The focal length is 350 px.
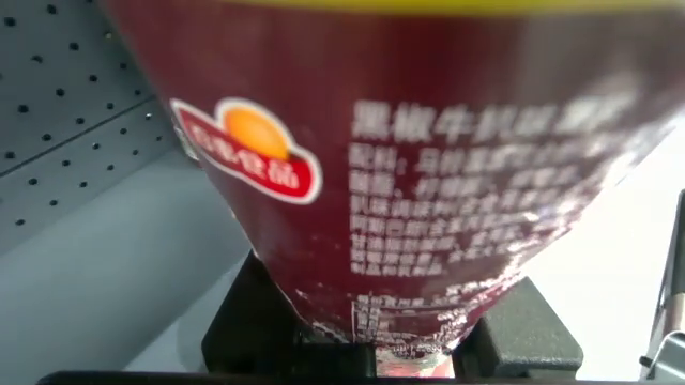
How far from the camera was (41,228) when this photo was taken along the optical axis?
27.7 cm

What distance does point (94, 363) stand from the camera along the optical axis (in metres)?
0.211

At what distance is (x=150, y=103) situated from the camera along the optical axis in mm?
311

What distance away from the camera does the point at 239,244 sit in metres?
0.273

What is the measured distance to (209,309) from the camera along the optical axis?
0.236 meters

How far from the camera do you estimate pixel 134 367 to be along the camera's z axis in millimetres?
210

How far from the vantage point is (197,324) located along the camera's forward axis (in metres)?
0.229

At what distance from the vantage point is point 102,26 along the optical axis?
254 mm
